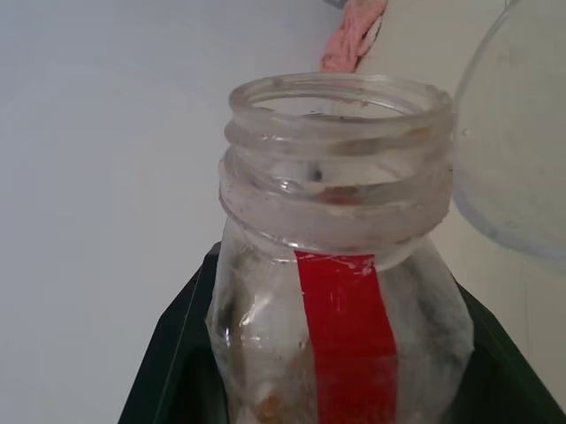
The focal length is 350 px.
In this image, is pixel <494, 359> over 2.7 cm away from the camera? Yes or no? Yes
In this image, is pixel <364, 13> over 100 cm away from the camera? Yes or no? No
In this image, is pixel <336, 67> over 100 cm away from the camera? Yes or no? No
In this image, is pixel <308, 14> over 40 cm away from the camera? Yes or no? Yes
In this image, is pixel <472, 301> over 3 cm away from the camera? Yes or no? Yes
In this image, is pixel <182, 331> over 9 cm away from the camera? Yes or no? No
